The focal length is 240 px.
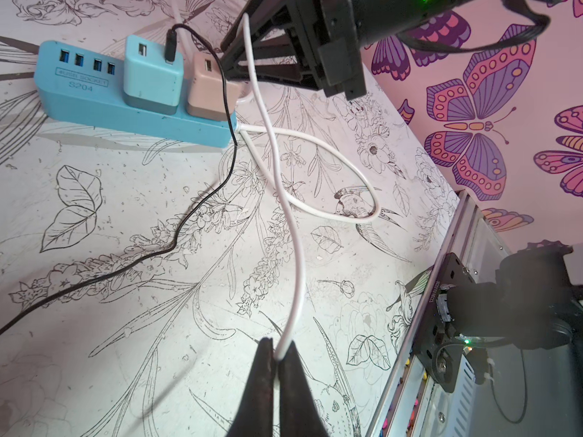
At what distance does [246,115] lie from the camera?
30.6 centimetres

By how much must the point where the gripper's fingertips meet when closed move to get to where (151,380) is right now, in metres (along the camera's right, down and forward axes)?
(-0.096, 0.061, 0.078)

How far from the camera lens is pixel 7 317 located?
14.5cm

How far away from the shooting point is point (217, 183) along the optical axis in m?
0.253

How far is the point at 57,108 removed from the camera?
18.1cm

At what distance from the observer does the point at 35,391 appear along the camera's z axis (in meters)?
0.142

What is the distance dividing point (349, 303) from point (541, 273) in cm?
20.2

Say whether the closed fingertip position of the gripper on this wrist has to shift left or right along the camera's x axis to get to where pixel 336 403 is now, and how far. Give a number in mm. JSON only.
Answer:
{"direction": "right", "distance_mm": 49}

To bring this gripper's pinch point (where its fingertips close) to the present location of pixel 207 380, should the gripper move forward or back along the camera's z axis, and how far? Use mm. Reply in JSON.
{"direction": "forward", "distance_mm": 97}

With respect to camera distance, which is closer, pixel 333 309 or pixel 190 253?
pixel 190 253

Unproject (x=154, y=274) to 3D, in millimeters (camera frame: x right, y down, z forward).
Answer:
(-112, 43, 196)

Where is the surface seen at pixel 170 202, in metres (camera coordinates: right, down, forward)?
(-0.112, -0.014, 0.221)

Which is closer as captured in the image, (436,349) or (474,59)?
(436,349)

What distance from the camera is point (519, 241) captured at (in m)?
0.570

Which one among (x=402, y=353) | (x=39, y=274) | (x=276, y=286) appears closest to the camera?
(x=39, y=274)

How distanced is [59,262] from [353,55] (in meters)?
0.233

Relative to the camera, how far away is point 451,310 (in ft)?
1.173

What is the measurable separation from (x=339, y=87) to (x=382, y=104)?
400mm

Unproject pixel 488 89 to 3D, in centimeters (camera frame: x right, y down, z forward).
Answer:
(36.3, -22.4, 47.2)

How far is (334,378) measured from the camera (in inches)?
9.97

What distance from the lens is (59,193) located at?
179 mm

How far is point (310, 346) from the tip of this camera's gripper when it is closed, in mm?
172

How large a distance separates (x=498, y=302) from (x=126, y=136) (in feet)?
1.443

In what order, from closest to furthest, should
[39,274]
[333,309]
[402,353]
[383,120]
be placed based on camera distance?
[39,274] < [333,309] < [402,353] < [383,120]

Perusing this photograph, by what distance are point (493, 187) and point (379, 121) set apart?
289 mm

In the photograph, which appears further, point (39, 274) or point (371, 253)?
point (371, 253)

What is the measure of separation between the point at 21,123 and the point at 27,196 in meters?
0.059
